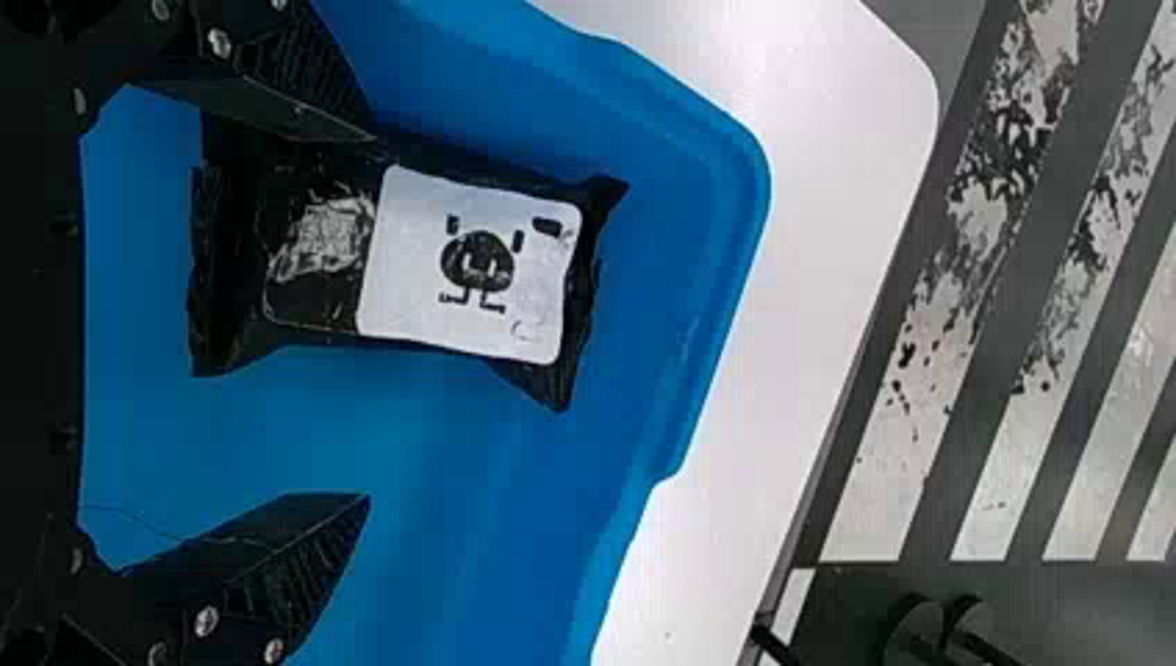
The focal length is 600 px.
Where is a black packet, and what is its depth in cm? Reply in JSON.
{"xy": [287, 201], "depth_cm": 16.3}
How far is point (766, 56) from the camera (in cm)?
28.1
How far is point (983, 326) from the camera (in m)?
1.841
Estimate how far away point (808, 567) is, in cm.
168.6
